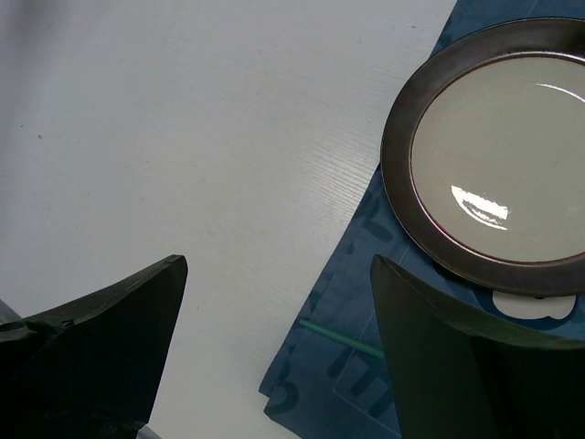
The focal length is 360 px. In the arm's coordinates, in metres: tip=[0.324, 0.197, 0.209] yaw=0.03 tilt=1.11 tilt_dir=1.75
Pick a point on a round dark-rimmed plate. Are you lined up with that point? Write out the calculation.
Round dark-rimmed plate: at (484, 137)
Where the gripper would land, going straight down: (347, 283)
Offset right in the image ≈ 0.123 m
Offset up in the image ≈ 0.120 m
Image right, in the arm's axes = (cos(yaw), sin(yaw)) = (cos(0.03), sin(0.03)) = (1.000, 0.030)
Image up, in the arm's axes = (-sin(yaw), cos(yaw)) = (-0.030, 1.000)
Move = offset right * image right + offset up * image up = 0.123 * (1.000, 0.030) + 0.120 * (-0.030, 1.000) = (0.119, 0.124) m
New position = tip + move = (0.324, 0.197) + (0.119, 0.124) = (0.443, 0.321) m
Length of the move = sqrt(0.119^2 + 0.124^2) = 0.172 m
Lined up (within 0.02 m)? 0.172 >= 0.02, so no
